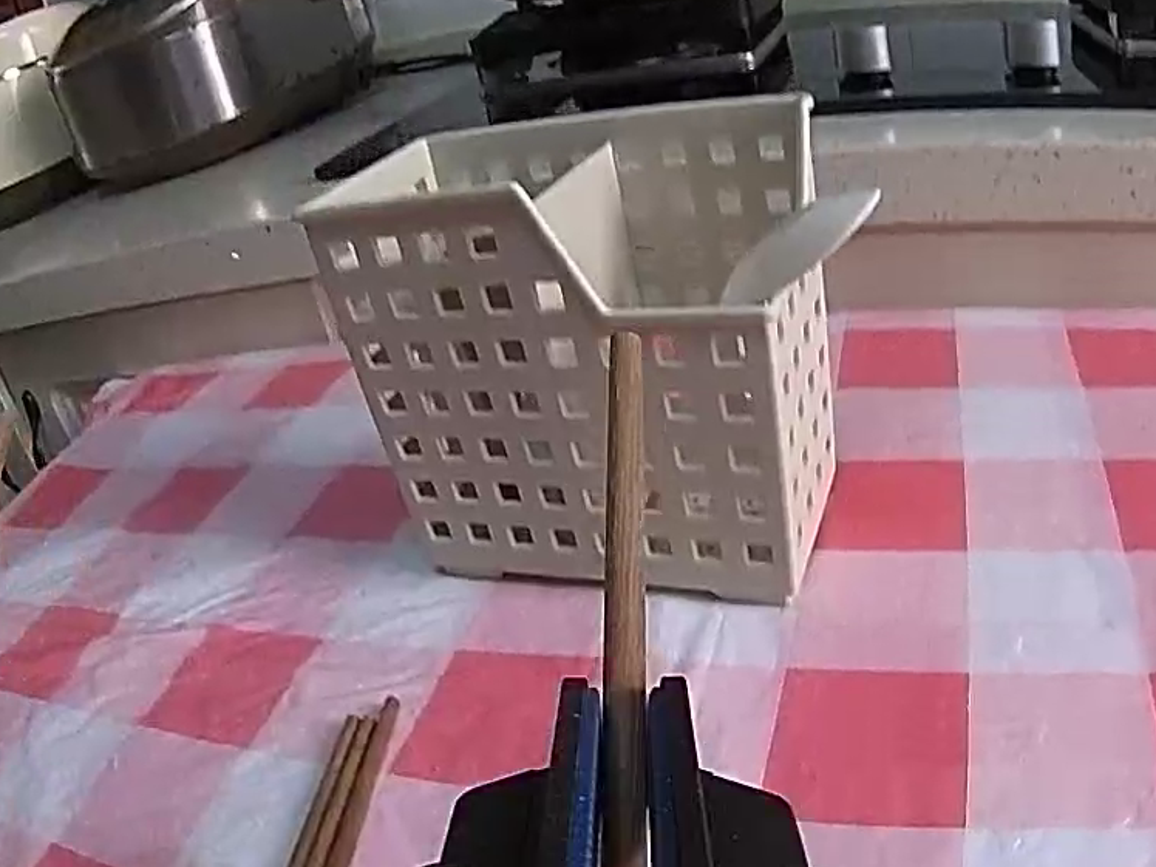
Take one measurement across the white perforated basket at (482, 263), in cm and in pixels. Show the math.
Real size: about 16.0 cm
Edges: (551, 119), (587, 578)
Apparent size = sqrt((587 - 551)^2 + (578 - 119)^2) = 460 px
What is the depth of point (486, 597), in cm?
34.0
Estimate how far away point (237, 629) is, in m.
0.351
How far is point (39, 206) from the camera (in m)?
0.875
